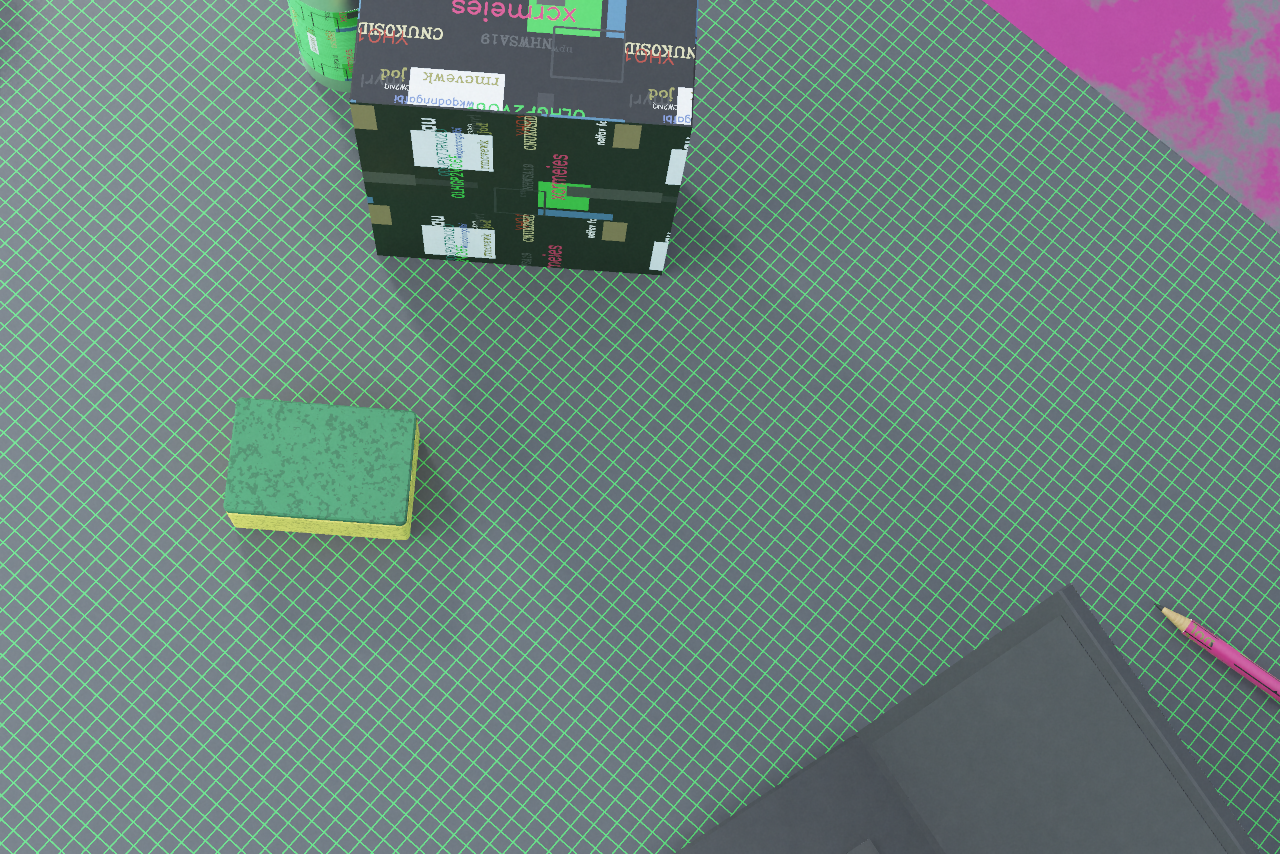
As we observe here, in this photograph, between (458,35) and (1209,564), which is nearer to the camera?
(458,35)

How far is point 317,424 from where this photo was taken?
106.1 centimetres

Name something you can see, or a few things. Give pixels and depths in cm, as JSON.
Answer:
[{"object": "box", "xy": [525, 128], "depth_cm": 95.5}]

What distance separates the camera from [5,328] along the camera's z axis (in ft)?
3.633

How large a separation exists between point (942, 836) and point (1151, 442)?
0.254 metres

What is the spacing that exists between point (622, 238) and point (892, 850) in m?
0.347

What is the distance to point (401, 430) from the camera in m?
1.063

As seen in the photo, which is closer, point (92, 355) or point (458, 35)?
point (458, 35)

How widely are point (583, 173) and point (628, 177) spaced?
0.022 m

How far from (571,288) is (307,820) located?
0.319 metres

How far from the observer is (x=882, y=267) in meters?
1.147

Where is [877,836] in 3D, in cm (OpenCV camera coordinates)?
(12.2, 21.0, 105.0)

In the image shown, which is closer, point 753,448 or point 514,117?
point 514,117

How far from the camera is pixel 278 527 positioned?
1077 mm

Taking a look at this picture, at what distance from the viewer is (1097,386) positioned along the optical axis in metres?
1.136

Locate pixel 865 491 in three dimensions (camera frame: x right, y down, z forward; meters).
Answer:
(0.122, 0.035, 1.112)

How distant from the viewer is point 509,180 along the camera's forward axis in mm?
1017

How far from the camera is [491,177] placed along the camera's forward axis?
1.014 m
